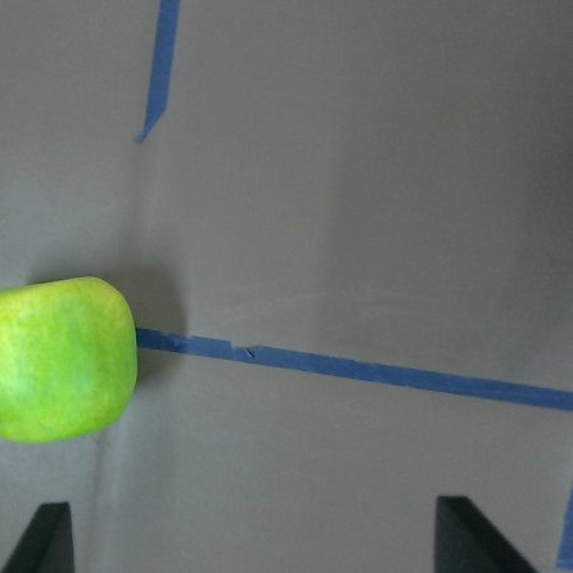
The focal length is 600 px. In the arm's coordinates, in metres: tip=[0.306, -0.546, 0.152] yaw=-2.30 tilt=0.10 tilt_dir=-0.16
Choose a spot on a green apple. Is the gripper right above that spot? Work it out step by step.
Green apple: at (44, 352)
Spot straight below the gripper: (245, 399)
Offset right in the image ~ -0.087 m
Offset up in the image ~ 0.033 m
Image right, in the arm's axes = (cos(yaw), sin(yaw)) = (cos(-2.30), sin(-2.30)) = (-0.666, -0.746)
Image up, in the arm's axes = (-sin(yaw), cos(yaw)) = (0.746, -0.666)
Move = offset right * image right + offset up * image up = -0.087 * (-0.666, -0.746) + 0.033 * (0.746, -0.666) = (0.083, 0.043) m
New position = tip + move = (0.306, -0.546) + (0.083, 0.043) = (0.389, -0.503) m
Distance to move = sqrt(0.083**2 + 0.043**2) = 0.093 m
Lined up (within 0.02 m)? 0.093 >= 0.02, so no
